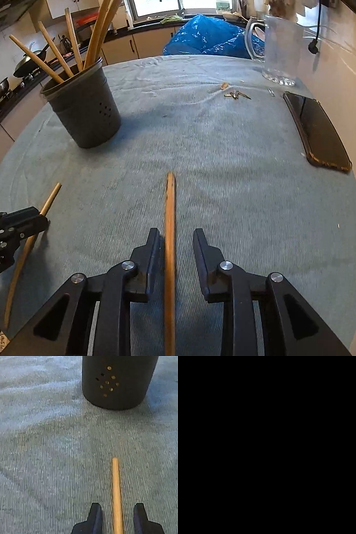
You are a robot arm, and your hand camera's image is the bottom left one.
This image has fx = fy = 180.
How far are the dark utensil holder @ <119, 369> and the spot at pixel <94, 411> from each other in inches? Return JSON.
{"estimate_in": 2.1}
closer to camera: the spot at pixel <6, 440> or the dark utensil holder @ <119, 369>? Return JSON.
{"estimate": "dark utensil holder @ <119, 369>"}
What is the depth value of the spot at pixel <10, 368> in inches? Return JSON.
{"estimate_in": 9.6}
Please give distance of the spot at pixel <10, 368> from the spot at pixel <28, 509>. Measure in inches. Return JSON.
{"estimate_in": 8.8}
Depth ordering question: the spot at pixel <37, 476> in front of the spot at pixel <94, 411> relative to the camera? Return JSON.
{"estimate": true}
